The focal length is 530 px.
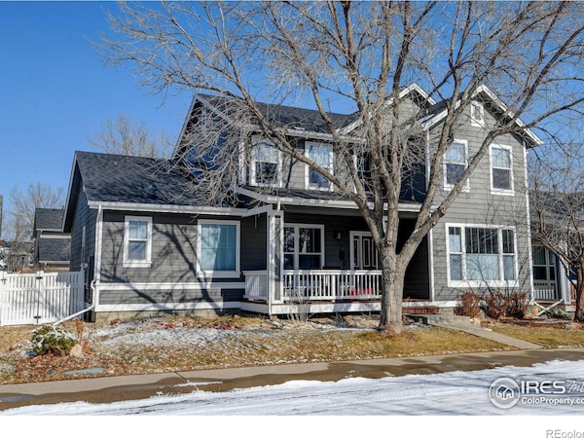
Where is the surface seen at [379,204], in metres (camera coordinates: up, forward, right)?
(0.35, 13.14, 2.15)

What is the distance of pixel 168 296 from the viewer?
15.5 metres

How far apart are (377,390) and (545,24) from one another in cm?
958

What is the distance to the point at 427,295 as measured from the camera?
17335 millimetres

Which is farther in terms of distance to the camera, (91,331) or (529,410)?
(91,331)

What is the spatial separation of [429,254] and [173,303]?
8.27 meters

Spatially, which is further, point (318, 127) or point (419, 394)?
point (318, 127)

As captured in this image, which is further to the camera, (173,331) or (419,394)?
(173,331)

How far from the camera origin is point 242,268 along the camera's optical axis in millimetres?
16546

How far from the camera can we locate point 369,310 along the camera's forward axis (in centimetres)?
1624

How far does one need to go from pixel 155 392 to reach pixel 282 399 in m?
1.90

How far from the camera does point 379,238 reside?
41.9ft

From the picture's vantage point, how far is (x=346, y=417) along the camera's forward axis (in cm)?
628

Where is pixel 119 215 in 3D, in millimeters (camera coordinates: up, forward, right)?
(97, 15163, -4901)

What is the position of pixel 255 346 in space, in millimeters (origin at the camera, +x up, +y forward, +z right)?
(-2678, 11242, -769)

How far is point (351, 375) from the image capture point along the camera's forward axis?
9.05 meters

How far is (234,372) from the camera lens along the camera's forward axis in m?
9.28

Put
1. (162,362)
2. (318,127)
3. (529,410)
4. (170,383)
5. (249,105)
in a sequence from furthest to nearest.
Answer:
(318,127), (249,105), (162,362), (170,383), (529,410)

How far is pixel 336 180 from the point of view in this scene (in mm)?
12429

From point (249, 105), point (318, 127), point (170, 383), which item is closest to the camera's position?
point (170, 383)

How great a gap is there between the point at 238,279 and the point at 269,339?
4690 millimetres

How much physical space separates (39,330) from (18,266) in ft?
146

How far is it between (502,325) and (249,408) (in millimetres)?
11184
